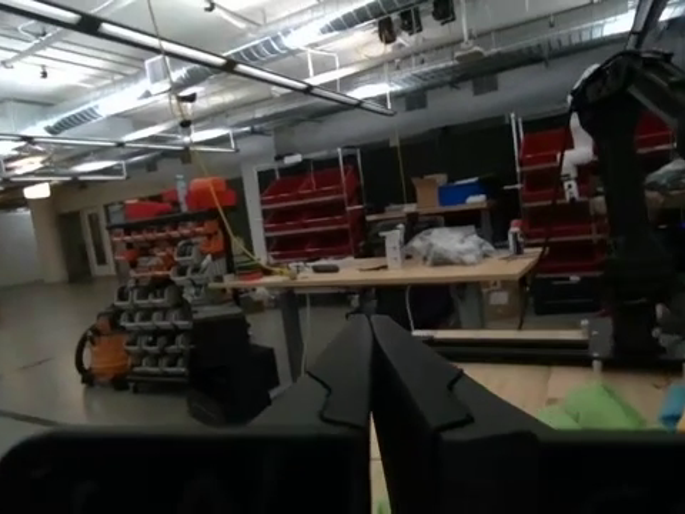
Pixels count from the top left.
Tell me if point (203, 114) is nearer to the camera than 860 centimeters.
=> Yes.
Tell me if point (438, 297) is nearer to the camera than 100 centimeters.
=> No.
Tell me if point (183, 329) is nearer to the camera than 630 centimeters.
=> Yes.
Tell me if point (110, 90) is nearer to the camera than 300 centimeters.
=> No.
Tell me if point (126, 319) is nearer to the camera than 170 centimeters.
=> No.
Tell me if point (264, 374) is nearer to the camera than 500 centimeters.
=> Yes.
